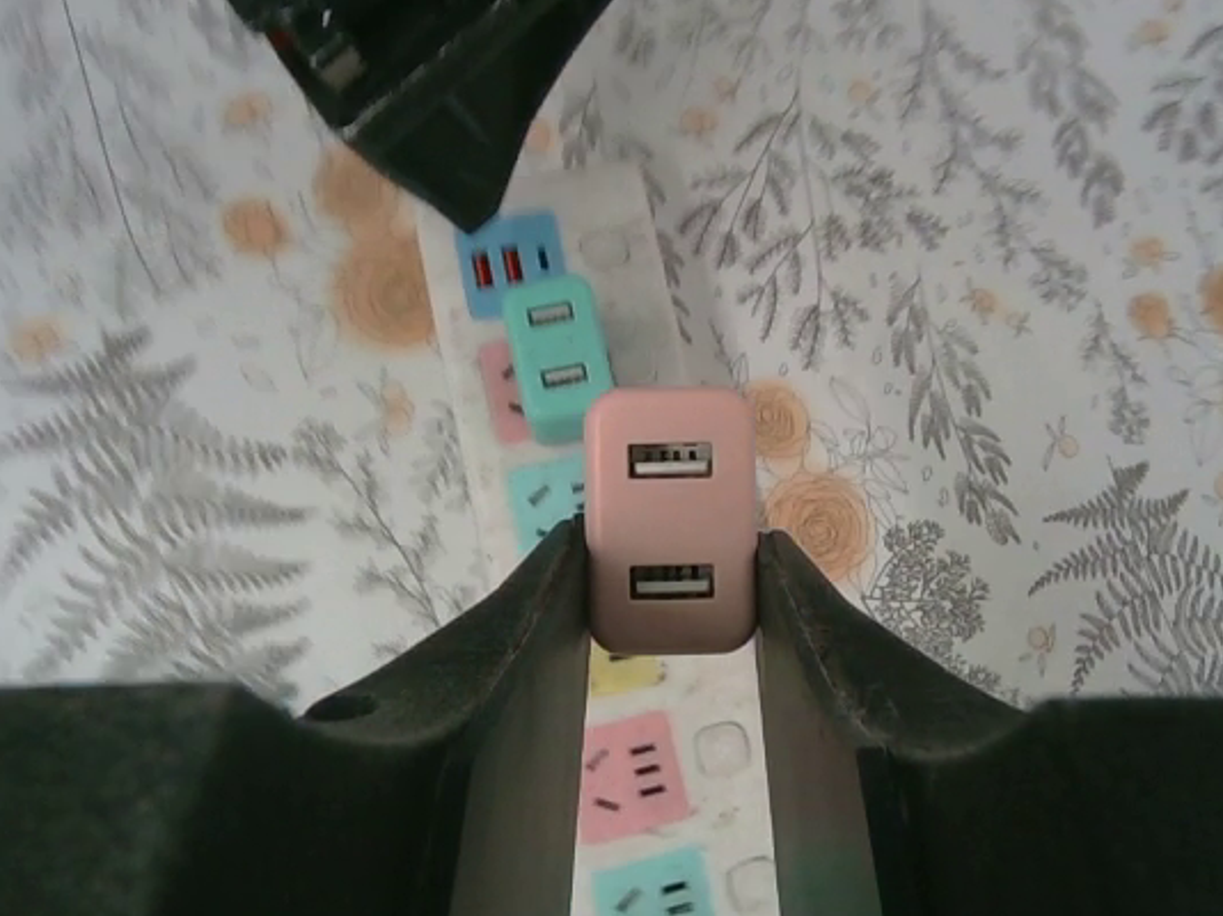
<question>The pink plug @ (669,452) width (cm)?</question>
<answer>2.5</answer>
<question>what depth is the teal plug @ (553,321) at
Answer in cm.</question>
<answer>25.1</answer>
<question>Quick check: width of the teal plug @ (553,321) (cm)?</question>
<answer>2.6</answer>
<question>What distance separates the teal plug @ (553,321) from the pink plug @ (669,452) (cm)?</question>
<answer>12.8</answer>
